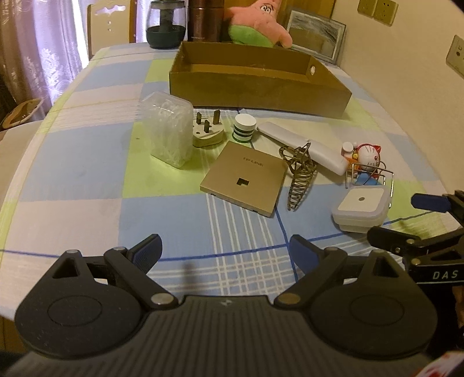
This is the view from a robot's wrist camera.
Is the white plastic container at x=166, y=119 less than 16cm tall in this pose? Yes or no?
yes
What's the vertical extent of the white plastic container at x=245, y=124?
2.5cm
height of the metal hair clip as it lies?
3.5cm
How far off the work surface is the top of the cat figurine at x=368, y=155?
4.6cm
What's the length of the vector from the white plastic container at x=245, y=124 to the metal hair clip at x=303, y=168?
9.8cm
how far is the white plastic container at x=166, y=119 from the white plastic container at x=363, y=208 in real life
22.6cm
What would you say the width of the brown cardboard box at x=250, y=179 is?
8.5cm
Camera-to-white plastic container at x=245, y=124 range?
28.7cm
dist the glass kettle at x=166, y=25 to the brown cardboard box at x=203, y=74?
38.4cm
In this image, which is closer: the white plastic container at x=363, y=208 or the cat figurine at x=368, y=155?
the white plastic container
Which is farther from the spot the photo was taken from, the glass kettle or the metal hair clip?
the glass kettle
